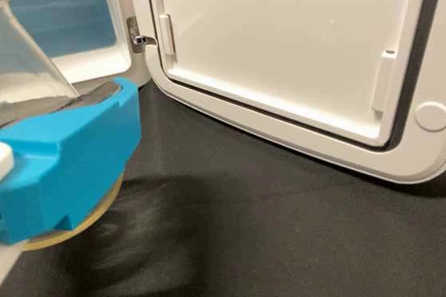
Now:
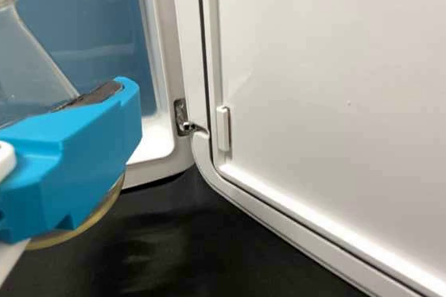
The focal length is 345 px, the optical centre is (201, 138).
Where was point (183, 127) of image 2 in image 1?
[136, 41]
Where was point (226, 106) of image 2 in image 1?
[167, 13]
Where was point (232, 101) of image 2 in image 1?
[171, 7]
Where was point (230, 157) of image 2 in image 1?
[175, 60]
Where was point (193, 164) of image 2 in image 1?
[150, 79]
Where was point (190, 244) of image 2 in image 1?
[146, 130]
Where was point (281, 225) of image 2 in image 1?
[216, 107]
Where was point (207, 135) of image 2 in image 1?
[155, 44]
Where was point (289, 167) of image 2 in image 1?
[217, 55]
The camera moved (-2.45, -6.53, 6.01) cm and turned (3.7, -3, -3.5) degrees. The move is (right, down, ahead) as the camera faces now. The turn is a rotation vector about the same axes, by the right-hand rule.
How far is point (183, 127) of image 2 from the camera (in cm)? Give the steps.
Match in image 1: (136, 41)
Lens distortion: small
Without the rotation = (136, 41) rotated by (-3.7, 3, 3.5) degrees = (161, 62)
Shift in y = 62 − 127 = -65 px
Pixels from centre = 62 − 138 = -76 px
Depth = (focal length × move down − pixels from centre × move ahead) / shift = (345 × (-6.53) − (-76) × 6.01) / (-65) = (-2252.85 − (-456.76)) / (-65) = -1796.09 / (-65) = 27.6 cm
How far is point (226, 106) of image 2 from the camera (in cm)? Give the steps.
Match in image 1: (167, 13)
Lens distortion: small
Without the rotation = (167, 13) rotated by (-3.7, 3, 3.5) degrees = (193, 37)
Shift in y = 37 − 106 = -69 px
Pixels from centre = 37 − 138 = -101 px
Depth = (focal length × move down − pixels from centre × move ahead) / shift = (345 × (-6.53) − (-101) × 6.01) / (-69) = (-2252.85 − (-607.01)) / (-69) = -1645.84 / (-69) = 23.9 cm
